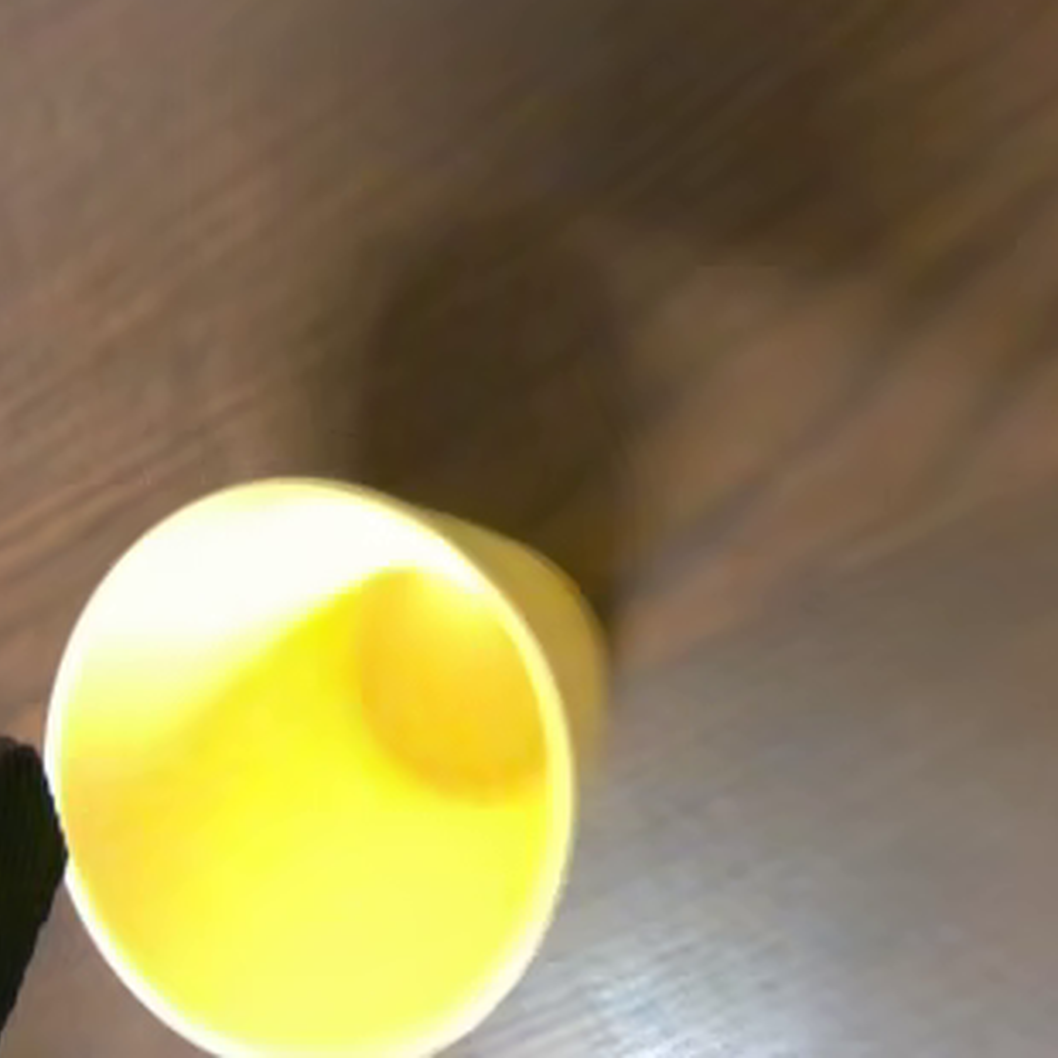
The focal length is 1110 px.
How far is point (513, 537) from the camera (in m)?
0.230
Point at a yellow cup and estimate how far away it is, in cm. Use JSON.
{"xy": [325, 701], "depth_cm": 21.8}
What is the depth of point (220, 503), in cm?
15.2
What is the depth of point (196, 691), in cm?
18.1
